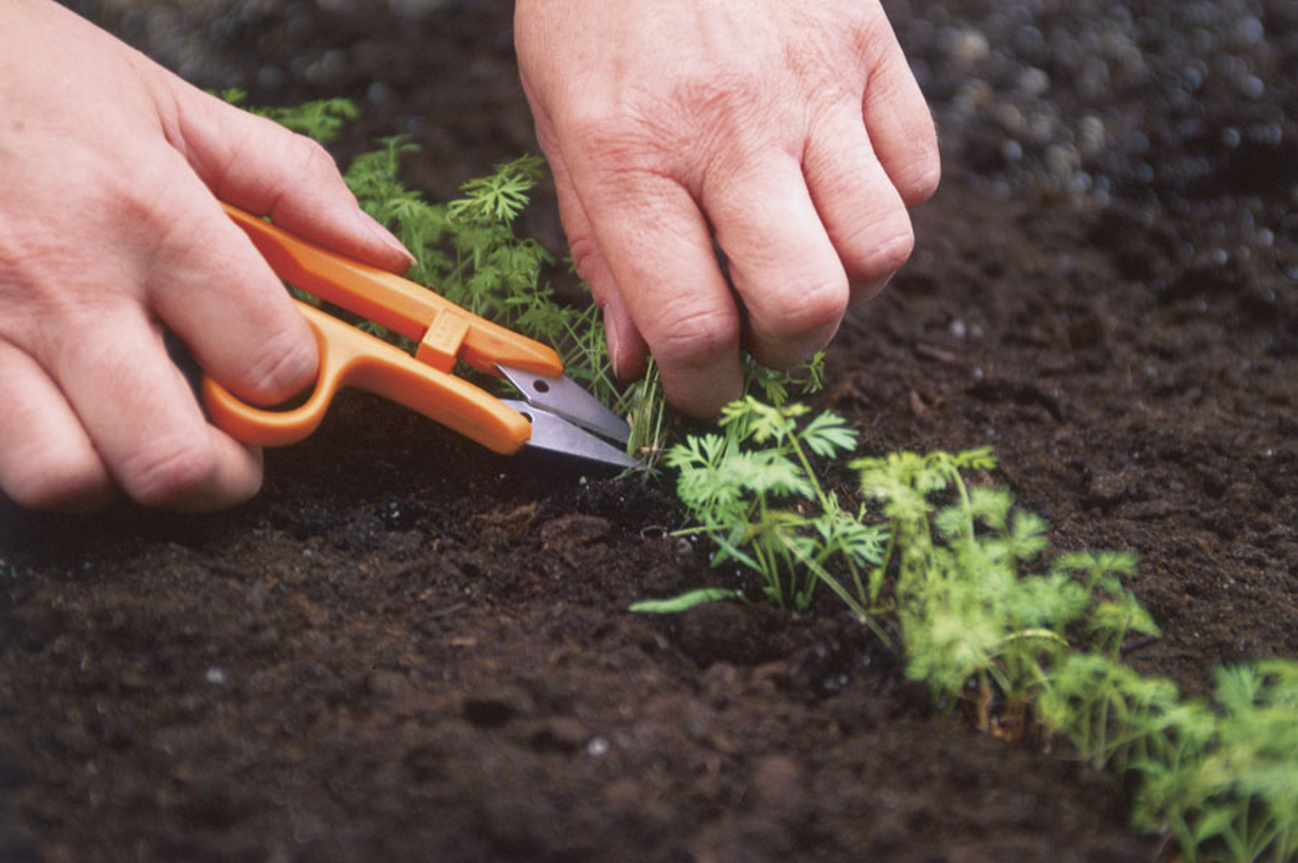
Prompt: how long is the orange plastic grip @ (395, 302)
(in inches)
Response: approximately 3.6 in

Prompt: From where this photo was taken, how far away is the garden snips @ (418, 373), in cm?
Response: approximately 31.4 cm

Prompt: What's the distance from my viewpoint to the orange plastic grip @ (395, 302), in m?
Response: approximately 0.326 m

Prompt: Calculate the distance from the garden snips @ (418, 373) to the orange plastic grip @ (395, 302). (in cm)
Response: approximately 2.3 cm

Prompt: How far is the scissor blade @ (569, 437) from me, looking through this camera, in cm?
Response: approximately 32.7 cm

